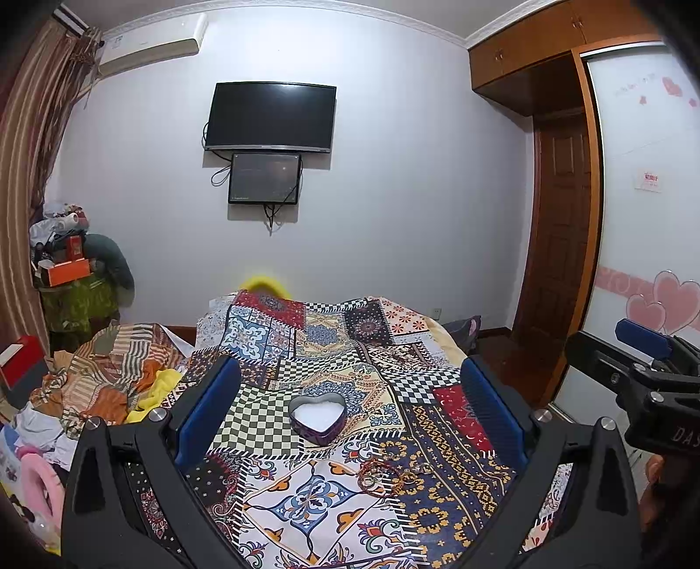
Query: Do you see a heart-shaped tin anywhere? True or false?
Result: true
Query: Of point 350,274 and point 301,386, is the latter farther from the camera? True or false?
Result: false
